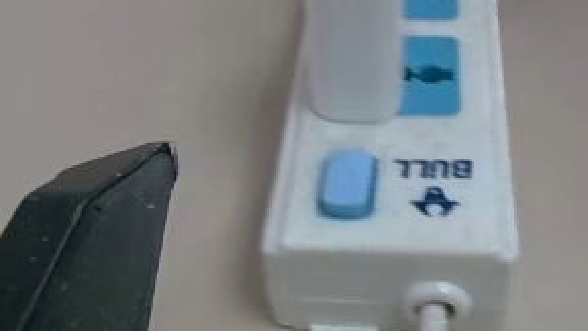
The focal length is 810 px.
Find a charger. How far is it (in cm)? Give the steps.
Position in the image: (350, 3)
Edge pixels: (305, 2), (403, 6)
Size in the image = sqrt((403 - 305)**2 + (6 - 2)**2) = 98 px
Real size ~ 2.2 cm
Depth = focal length * real size / size in the image = 810 * 2.2 / 98 = 18.2 cm
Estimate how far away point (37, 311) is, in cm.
6.4
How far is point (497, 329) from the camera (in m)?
0.200
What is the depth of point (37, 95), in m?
0.274
